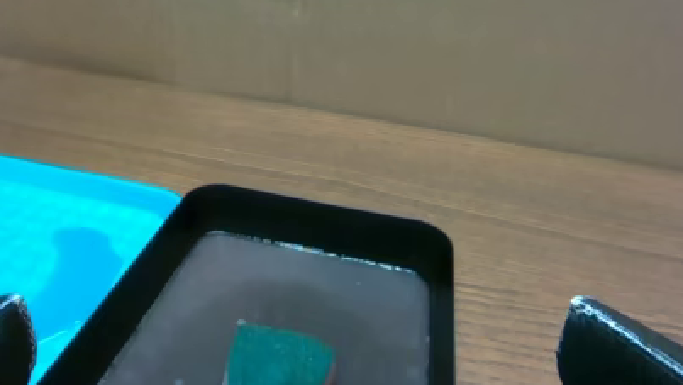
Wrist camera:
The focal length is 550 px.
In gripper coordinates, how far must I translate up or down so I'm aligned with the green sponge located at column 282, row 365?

Go 16.7 cm down.

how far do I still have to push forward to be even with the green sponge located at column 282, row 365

The green sponge located at column 282, row 365 is 14.0 cm ahead.

